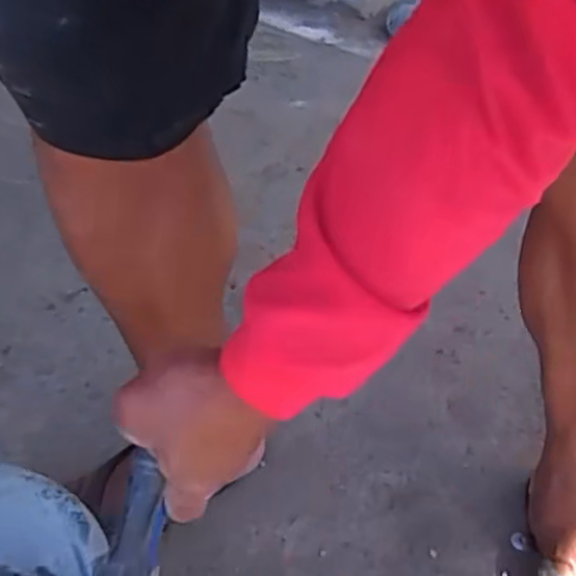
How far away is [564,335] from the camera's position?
475 millimetres

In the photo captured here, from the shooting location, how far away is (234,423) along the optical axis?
35.9cm

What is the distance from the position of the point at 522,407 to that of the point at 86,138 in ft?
1.806

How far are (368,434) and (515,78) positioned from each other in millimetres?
549

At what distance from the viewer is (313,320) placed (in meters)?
0.320

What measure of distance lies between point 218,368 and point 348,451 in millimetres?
415

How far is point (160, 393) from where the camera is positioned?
0.352 m

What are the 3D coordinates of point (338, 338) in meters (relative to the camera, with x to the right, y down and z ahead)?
(0.024, 0.024, 0.322)

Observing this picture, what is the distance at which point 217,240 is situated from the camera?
1.761 ft

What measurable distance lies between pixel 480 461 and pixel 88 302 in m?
0.535

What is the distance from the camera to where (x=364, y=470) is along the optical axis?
0.711 metres

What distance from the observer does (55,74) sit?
0.430m

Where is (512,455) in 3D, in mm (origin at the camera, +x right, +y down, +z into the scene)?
(245, 184, 709)

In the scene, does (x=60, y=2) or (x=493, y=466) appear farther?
(x=493, y=466)

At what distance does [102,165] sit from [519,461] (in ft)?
1.637

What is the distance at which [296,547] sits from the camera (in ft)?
2.085

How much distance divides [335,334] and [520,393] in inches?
21.66

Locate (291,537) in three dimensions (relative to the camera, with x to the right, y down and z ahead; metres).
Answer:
(0.002, 0.241, 0.646)

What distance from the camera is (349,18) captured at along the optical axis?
187.9 cm
